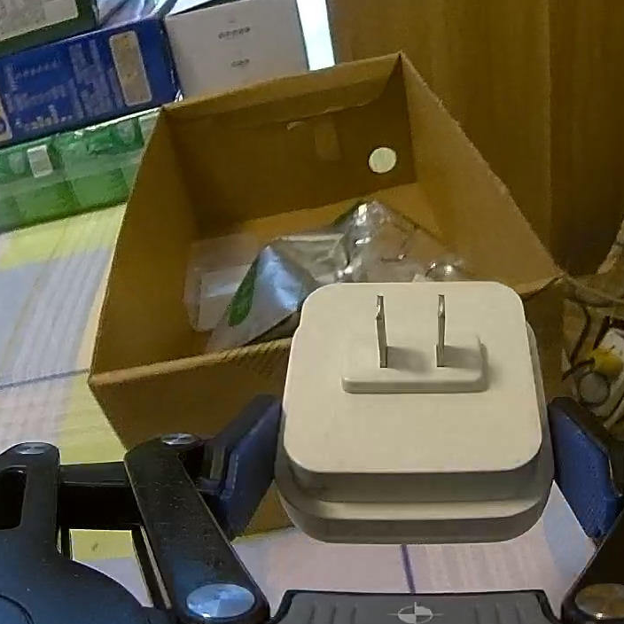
> Determine whether the white charger at [412, 409] is narrower than 3 inches. (Y/N)
Y.
> How far from the camera would you say the white charger at [412, 409] is? Round it.
Roughly 5 inches.
